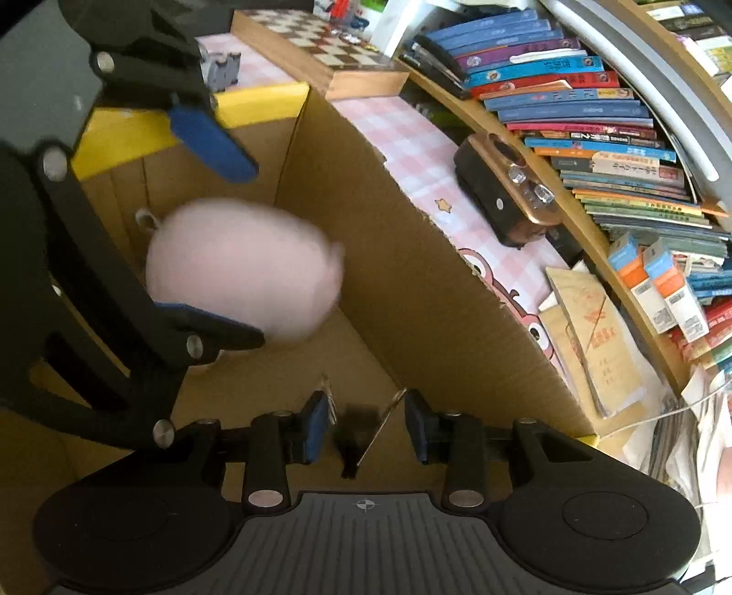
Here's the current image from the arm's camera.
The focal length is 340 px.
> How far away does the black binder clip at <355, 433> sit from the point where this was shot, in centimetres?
Around 20.6 cm.
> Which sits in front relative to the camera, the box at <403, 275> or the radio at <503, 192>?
The box.
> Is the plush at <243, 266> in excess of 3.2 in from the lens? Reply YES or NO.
YES.
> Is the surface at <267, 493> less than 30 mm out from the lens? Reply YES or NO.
NO.
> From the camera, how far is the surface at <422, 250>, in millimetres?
Around 154 mm.
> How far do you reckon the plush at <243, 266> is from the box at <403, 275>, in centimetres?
Around 7.9 cm.
